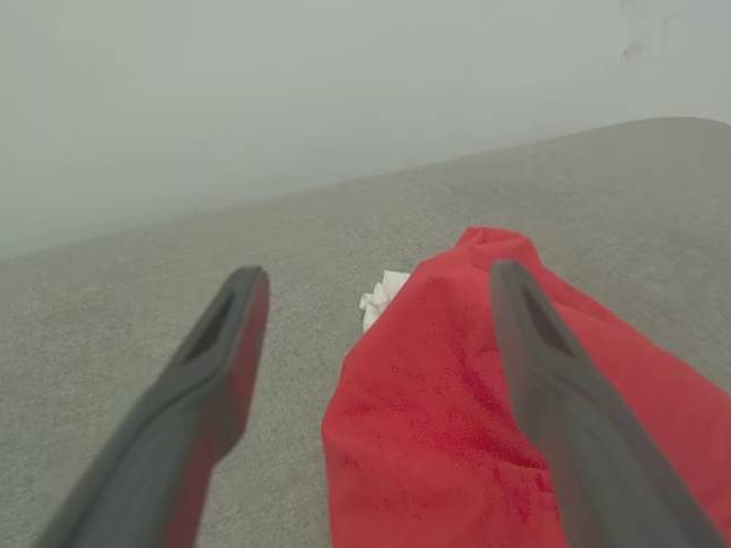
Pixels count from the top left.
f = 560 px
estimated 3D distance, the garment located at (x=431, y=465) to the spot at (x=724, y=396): 11.1 centimetres
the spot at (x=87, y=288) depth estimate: 37.9 centimetres
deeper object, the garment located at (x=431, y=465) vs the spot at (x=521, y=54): the spot at (x=521, y=54)
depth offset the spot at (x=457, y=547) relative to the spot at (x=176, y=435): 11.7 centimetres
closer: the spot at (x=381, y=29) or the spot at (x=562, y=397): the spot at (x=562, y=397)
